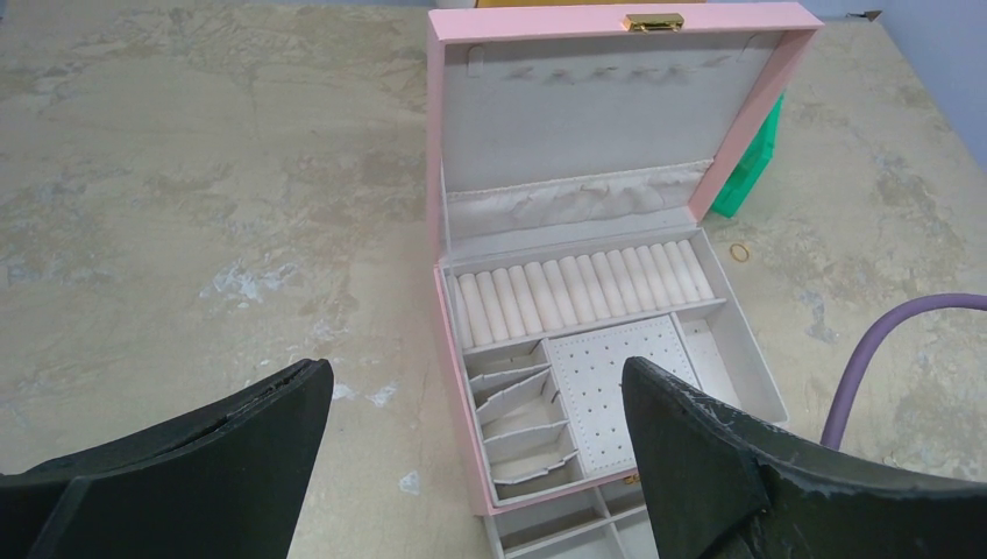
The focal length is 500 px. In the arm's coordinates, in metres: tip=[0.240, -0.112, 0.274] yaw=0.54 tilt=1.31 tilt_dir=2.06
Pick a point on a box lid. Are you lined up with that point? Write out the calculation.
Box lid: pixel (594, 117)
Where the gripper would land if lowered vertically: (428, 472)
Gap right in the picture: about 0.082 m
Gap up in the picture: about 0.192 m
Picture right, in the arm's axes = (cos(yaw), sin(yaw)) = (cos(0.54), sin(0.54)) = (0.858, 0.514)
Picture up, in the arm's axes = (-sin(yaw), cos(yaw)) = (-0.514, 0.858)
Move = gap right * picture right + gap up * picture up = 0.082 * (0.858, 0.514) + 0.192 * (-0.514, 0.858) = (-0.028, 0.207) m
Target = tip + move = (0.240, -0.112) + (-0.028, 0.207) = (0.212, 0.095) m
Length of the move = sqrt((-0.028)^2 + 0.207^2) = 0.209 m
Lined up (within 0.02 m)? 0.209 >= 0.02, so no
